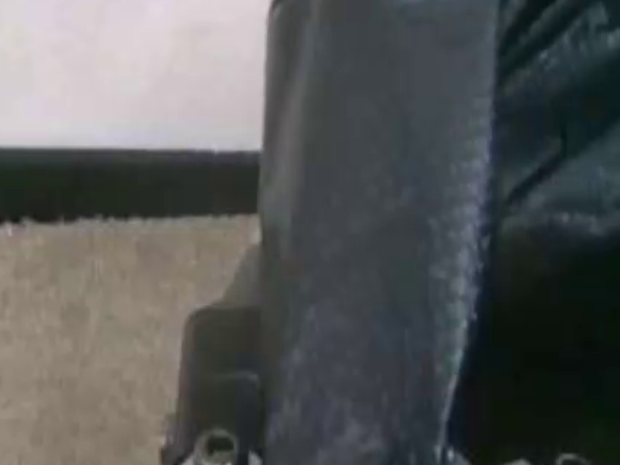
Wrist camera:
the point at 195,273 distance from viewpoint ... 22.7 inches
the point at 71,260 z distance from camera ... 21.4 inches
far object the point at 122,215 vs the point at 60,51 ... the point at 122,215
